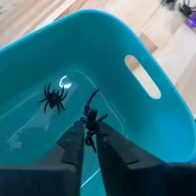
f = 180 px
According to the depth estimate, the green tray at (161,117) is 0.17m from the camera.
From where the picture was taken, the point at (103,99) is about 0.21m away.
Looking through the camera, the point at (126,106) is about 0.20m away.
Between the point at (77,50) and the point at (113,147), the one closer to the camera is the point at (113,147).
